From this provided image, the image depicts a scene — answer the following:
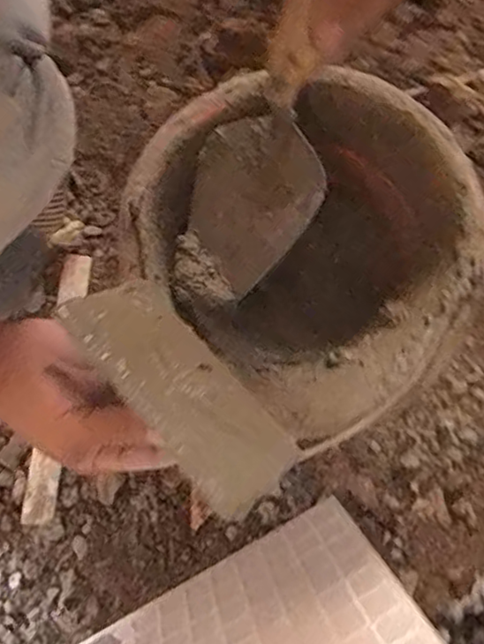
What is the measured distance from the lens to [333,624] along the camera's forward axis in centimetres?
46.3

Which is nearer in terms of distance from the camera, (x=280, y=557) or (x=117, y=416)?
(x=117, y=416)

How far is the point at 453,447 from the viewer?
0.609 m

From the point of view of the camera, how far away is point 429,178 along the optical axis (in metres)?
0.463

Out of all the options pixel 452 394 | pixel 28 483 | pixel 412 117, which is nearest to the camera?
pixel 412 117

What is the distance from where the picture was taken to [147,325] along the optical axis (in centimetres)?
36.1

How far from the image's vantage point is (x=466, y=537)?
60.5 centimetres

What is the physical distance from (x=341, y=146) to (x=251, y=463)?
29.1 cm

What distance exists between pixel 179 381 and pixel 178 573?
0.308 meters

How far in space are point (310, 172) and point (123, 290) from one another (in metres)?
0.159

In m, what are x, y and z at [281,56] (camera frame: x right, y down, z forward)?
(0.024, -0.161, 0.364)

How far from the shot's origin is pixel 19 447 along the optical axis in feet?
1.883

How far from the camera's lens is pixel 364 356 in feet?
1.587

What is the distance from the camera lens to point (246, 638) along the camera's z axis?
1.608 feet

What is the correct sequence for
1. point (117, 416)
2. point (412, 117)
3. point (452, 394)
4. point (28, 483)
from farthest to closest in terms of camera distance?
1. point (452, 394)
2. point (28, 483)
3. point (412, 117)
4. point (117, 416)

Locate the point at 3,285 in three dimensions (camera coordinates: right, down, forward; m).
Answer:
(-0.212, -0.034, 0.548)

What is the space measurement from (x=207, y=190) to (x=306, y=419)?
177 millimetres

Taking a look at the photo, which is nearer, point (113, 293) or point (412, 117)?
point (113, 293)

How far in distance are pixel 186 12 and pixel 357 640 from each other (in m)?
0.554

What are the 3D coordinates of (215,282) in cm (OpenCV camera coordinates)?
(-2.0, -3.1, 46.8)

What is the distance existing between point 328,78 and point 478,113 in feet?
0.751

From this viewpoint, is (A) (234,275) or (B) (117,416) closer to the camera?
(B) (117,416)

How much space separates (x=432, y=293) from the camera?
0.463 m
